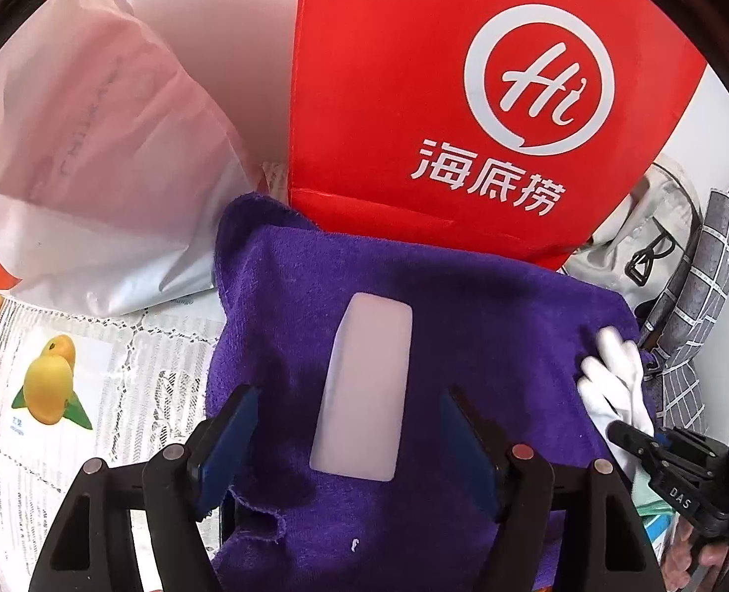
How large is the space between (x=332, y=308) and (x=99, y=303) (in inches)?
5.41

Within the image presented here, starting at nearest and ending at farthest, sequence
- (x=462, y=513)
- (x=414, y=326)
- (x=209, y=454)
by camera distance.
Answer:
(x=209, y=454)
(x=462, y=513)
(x=414, y=326)

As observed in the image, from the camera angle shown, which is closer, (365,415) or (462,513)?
(365,415)

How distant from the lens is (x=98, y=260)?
9.6cm

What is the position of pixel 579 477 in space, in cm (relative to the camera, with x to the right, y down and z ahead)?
(6.5, 5.2, 6.2)

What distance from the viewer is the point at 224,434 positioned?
78 mm

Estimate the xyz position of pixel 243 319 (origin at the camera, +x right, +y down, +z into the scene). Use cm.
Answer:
(-5.8, 1.1, 13.9)

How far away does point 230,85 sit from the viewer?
14.1 centimetres

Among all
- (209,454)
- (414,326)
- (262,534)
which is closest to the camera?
(209,454)

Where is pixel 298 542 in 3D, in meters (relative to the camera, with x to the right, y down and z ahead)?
(-0.031, 0.123, 0.113)

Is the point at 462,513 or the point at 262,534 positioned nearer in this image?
the point at 262,534

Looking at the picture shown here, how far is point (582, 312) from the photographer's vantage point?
22.0 cm

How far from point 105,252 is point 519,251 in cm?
24.6

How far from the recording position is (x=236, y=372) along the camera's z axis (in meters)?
0.125

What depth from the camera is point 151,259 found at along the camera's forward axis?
0.125 m

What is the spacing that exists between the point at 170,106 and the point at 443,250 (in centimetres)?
17.0

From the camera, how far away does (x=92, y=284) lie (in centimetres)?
10.6

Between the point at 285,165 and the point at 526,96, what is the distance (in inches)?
5.63

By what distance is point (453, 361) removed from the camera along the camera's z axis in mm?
185

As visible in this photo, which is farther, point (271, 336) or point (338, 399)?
point (271, 336)

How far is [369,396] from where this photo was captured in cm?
11.4

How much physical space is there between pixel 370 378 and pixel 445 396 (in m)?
0.030

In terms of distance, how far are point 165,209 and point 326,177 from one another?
86 millimetres
